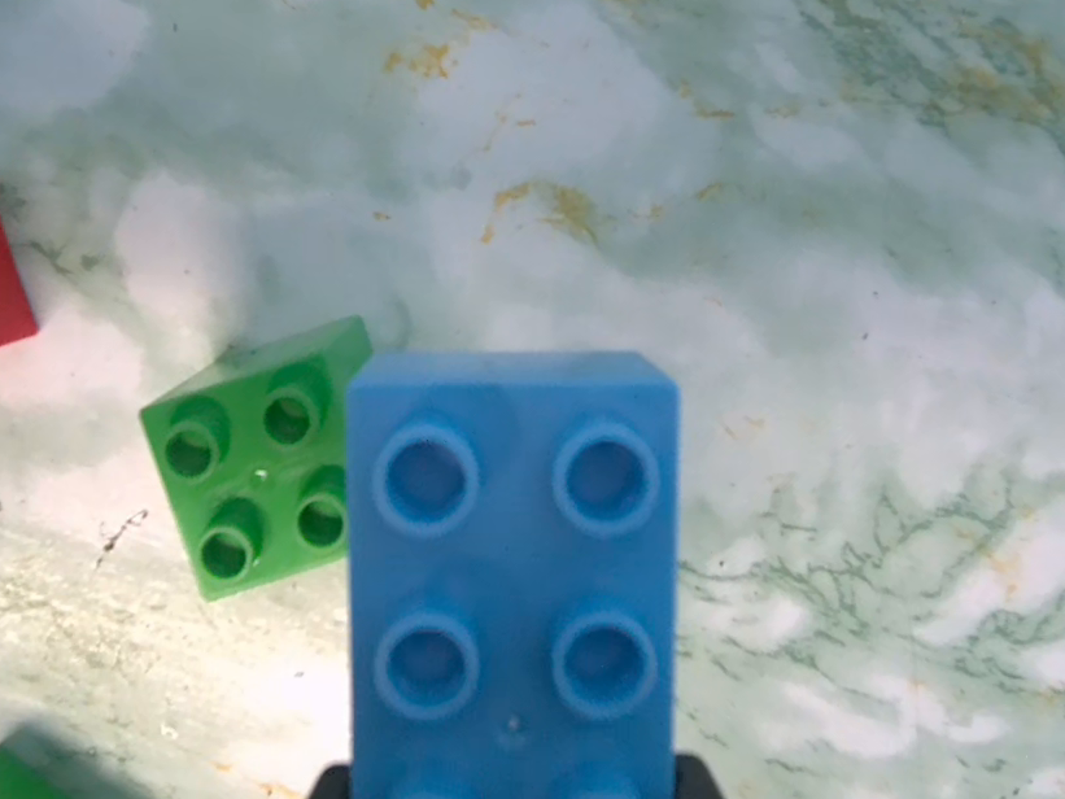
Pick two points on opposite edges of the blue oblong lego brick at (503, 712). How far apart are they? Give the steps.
Real span: about 2.9 cm
Edge pixels: (353, 712), (672, 712)
Apparent span = 672 - 353 = 319 px
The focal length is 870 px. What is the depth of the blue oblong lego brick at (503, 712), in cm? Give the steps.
Distance = focal length * real span / apparent span = 870 * 2.9 / 319 = 7.9 cm
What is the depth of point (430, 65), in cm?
16.9
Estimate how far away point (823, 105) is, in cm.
17.0
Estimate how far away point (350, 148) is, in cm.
17.0
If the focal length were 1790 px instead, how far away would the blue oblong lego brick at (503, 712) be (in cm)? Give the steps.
Distance = focal length * real span / apparent span = 1790 * 2.9 / 319 = 16.3 cm
